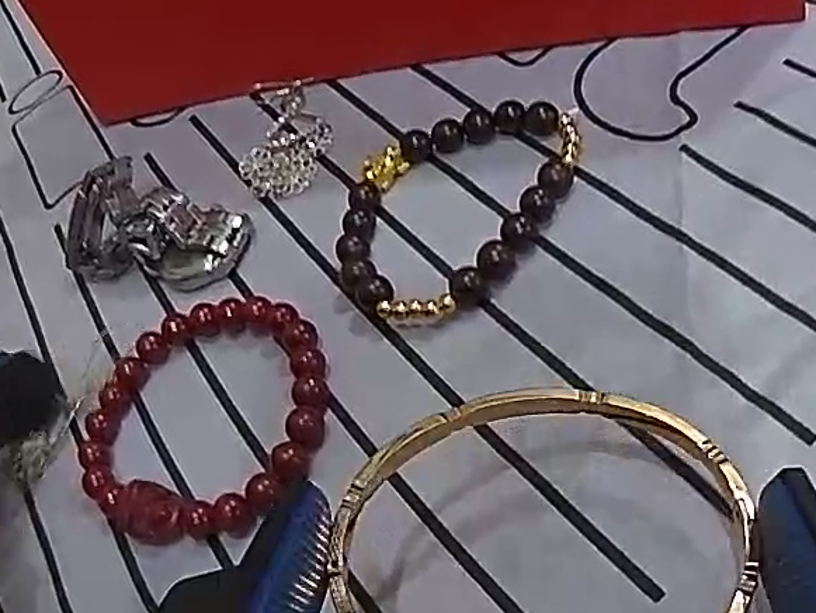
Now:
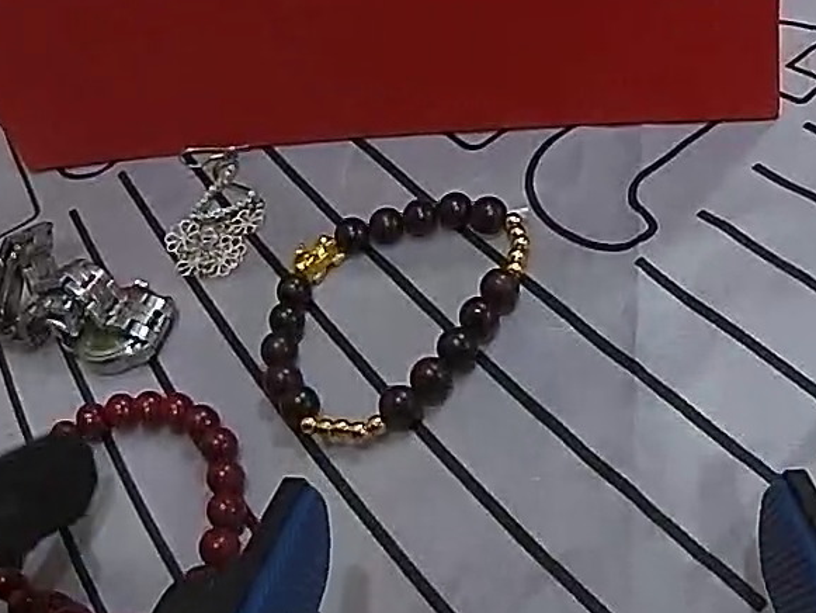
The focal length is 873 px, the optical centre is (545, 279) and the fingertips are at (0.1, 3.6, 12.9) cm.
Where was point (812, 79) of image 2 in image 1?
out of view
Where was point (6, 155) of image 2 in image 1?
[77, 113]
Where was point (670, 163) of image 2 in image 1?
[707, 64]
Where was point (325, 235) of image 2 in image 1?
[390, 147]
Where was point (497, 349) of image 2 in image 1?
[555, 231]
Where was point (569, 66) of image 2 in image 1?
out of view
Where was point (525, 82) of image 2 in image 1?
[566, 1]
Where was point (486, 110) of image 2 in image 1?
[532, 30]
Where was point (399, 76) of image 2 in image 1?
[448, 5]
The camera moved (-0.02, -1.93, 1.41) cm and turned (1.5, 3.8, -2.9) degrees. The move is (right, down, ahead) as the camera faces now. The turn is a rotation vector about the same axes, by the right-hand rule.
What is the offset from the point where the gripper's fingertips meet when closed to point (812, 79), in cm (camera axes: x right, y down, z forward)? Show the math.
Match in image 1: out of view, so can't triangulate
Estimated depth ≈ 20.8 cm
Right of the camera ≈ 6.7 cm
Down from the camera ≈ -5.0 cm
Offset = (right, down, depth) - fingertips = (6.7, -5.0, 20.8) - (0.1, 3.6, 12.9) = (6.6, -8.6, 7.9) cm
Between the fingers? no
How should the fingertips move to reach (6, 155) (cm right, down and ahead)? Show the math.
Match in image 1: (77, 113)
Lens distortion: too large to triangulate
Estimated depth ≈ 25.5 cm
Right of the camera ≈ -18.4 cm
Down from the camera ≈ -4.2 cm
Offset = (right, down, depth) - fingertips = (-18.4, -4.2, 25.5) - (0.1, 3.6, 12.9) = (-18.5, -7.8, 12.6) cm
Between the fingers? no
